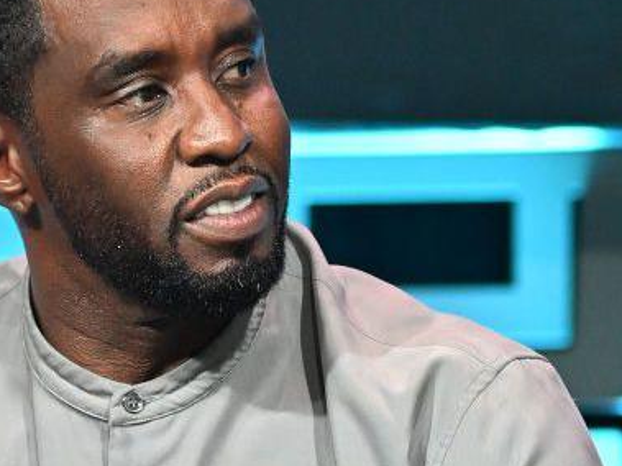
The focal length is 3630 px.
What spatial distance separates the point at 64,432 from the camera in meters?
3.75

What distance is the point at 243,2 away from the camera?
357cm

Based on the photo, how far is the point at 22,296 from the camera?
402cm

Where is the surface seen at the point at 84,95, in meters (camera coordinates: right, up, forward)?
(-0.22, 0.13, 3.57)

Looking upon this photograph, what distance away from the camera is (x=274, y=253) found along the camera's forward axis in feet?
11.6

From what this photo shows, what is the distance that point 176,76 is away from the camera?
3.49 m

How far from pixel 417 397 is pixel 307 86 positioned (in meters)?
2.39

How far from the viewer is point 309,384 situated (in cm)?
375

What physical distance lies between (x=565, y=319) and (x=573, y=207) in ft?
0.61

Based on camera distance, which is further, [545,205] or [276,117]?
[545,205]

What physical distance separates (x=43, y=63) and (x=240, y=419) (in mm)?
415

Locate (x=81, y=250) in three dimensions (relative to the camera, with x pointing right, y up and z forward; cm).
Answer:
(-23, -2, 369)

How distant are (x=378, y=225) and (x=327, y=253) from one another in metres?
0.10

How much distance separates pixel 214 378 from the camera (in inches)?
147

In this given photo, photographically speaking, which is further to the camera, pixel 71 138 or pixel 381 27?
pixel 381 27

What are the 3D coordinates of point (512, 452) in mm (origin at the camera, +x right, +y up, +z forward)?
(186, -202, 3351)

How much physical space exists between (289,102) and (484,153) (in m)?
0.38

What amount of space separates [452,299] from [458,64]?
0.45 meters

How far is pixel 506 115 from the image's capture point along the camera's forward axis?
5.88 meters

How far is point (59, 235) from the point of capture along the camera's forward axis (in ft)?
12.4

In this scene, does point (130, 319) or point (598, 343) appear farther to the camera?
point (598, 343)
